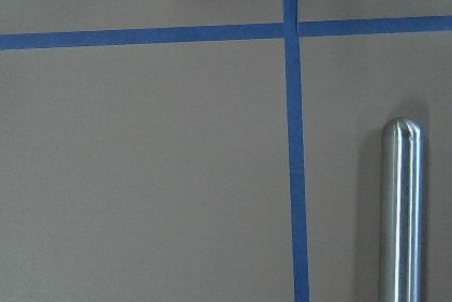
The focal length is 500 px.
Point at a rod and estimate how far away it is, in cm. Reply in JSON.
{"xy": [399, 246], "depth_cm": 31.9}
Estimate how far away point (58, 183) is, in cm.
32.9
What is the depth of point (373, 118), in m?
0.328
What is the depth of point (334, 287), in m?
0.332
